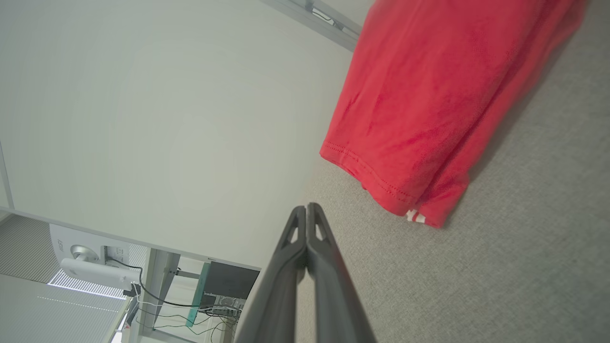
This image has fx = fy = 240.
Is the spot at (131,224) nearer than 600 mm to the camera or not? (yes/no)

No

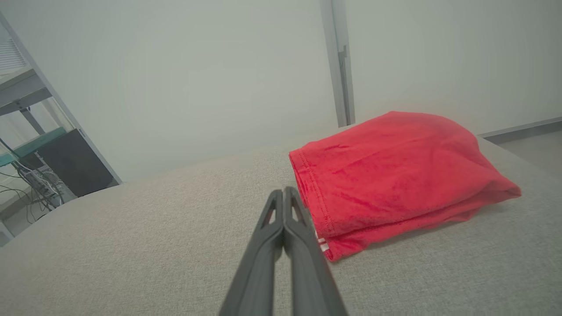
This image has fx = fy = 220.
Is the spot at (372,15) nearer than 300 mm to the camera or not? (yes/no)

No

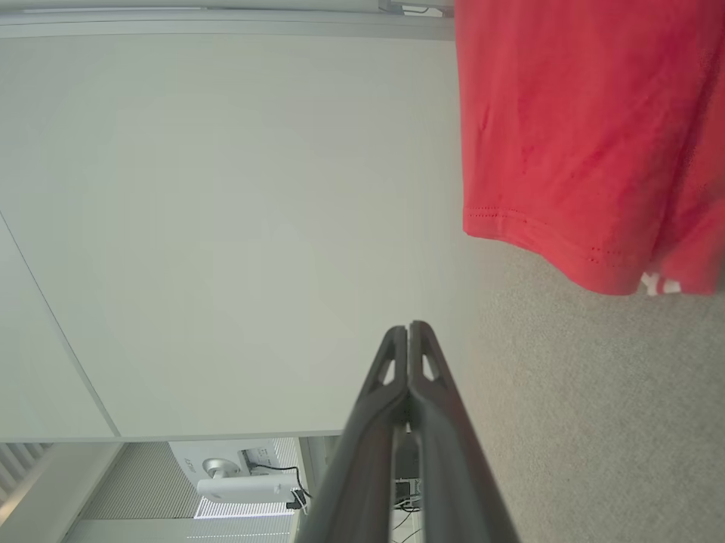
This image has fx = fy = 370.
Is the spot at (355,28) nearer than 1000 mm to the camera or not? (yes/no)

Yes

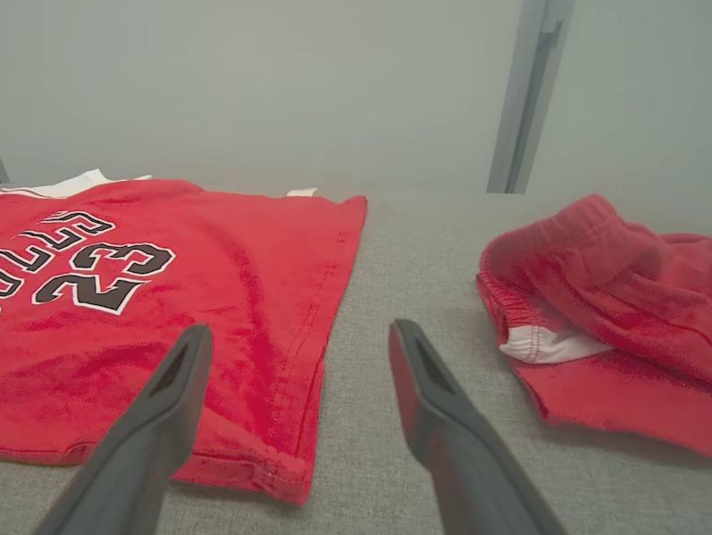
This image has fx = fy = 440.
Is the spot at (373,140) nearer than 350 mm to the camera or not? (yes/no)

No

